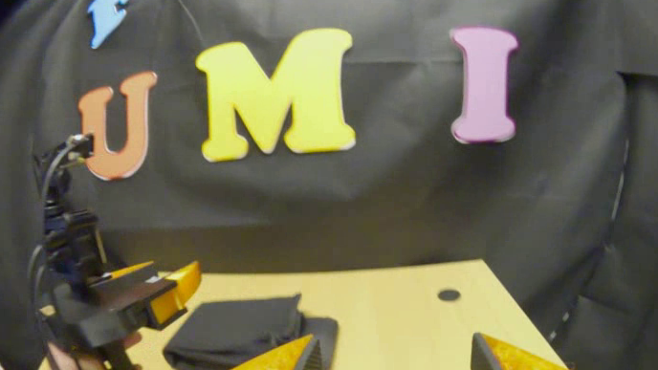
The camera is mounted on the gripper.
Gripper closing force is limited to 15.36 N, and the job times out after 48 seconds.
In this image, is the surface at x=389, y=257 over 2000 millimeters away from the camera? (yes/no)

No

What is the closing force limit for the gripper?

15.36 N.

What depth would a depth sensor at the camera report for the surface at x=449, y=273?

691 millimeters

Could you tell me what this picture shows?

It shows a light wooden table with a dark folded item on it, robot grippers with yellow-orange tips, and colourful letters on a black cloth backdrop.

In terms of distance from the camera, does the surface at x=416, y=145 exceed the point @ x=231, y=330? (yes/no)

Yes

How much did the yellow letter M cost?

I can't tell its price from the photo.

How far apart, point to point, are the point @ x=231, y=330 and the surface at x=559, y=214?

855 millimeters

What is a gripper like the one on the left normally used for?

Grasping and moving objects.

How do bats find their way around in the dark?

Many bats use echolocation, making calls and listening for the echoes.

